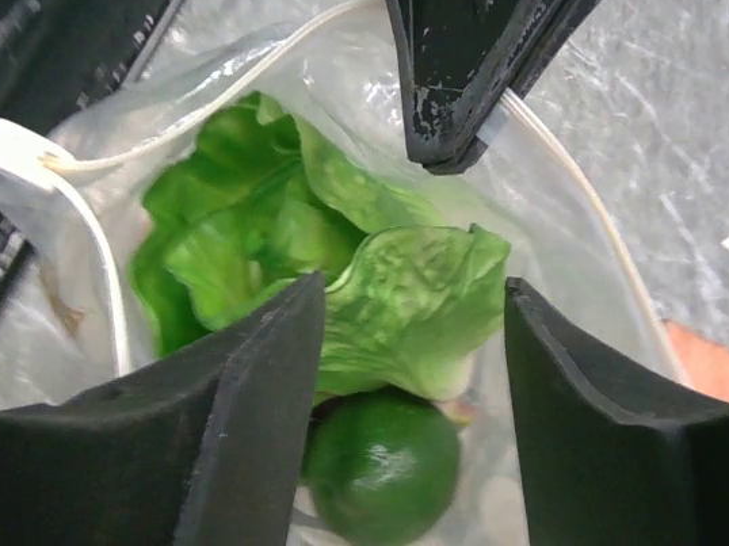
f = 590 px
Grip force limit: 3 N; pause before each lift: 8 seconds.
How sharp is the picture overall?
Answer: Somewhat soft and slightly blurry.
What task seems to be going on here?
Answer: A robot gripper seems to be putting produce into a clear plastic bag or taking it out.
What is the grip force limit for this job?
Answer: The grip force limit is 3 N.
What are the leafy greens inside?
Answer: The leafy greens are inside a clear plastic bag.
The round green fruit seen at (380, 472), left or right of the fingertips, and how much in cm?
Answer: 1.5 to the left
